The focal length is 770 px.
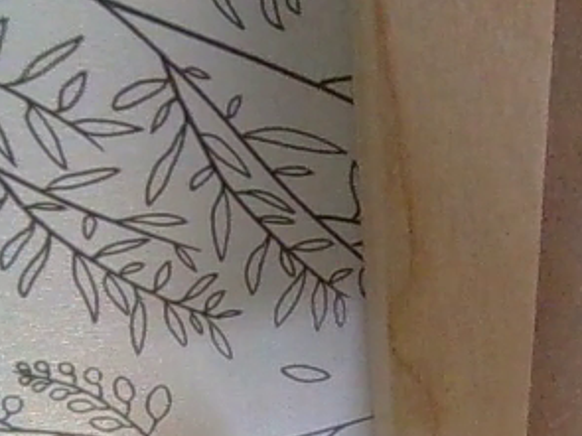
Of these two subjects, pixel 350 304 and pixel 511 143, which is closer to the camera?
pixel 511 143

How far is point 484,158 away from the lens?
6.7cm

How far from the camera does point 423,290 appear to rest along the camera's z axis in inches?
2.82

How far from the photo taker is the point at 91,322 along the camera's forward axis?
87mm

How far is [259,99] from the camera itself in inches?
3.10

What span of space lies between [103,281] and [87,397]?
0.050 feet

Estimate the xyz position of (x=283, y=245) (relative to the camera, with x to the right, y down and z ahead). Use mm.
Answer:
(-1, 3, 85)

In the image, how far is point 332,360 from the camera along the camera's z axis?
0.09m

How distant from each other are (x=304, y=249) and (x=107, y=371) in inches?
1.04

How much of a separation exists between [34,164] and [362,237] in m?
0.03

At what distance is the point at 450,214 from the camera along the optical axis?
69 millimetres

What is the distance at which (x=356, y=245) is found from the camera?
0.282ft

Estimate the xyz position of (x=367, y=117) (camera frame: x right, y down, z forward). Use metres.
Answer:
(0.007, -0.009, 0.073)

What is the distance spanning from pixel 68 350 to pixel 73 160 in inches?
0.86

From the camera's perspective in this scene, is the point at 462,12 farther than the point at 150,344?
No

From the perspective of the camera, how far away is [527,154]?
0.219 ft

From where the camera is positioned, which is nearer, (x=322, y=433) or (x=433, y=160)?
(x=433, y=160)

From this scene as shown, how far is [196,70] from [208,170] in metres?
0.01

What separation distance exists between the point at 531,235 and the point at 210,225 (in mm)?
34

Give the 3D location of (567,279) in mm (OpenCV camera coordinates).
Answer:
(30, 7, 82)

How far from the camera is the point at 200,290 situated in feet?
0.28
